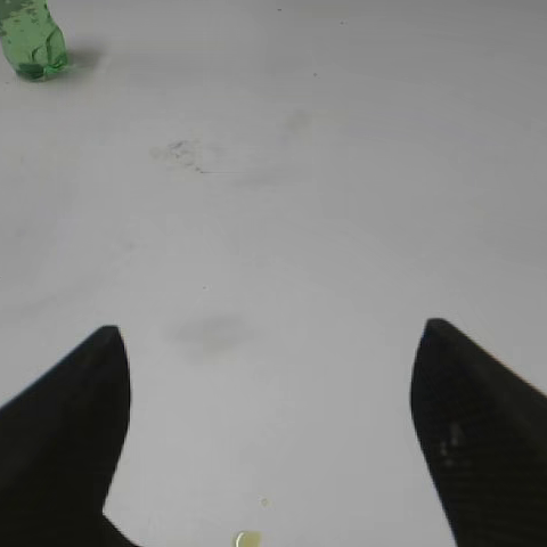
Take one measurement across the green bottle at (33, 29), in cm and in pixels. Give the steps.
Real size ≈ 5.4 cm
Edges: (1, 44), (53, 21)
Apparent size = √((53 − 1)² + (44 − 21)²) = 57 px
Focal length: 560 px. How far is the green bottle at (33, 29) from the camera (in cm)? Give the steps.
Depth = focal length × real size ÷ apparent size = 560 × 5.4 ÷ 57 = 53.1 cm
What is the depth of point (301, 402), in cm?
34.2
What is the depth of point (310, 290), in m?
0.392
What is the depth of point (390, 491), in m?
0.309
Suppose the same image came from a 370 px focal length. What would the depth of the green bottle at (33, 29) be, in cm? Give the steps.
Depth = focal length × real size ÷ apparent size = 370 × 5.4 ÷ 57 = 35.1 cm
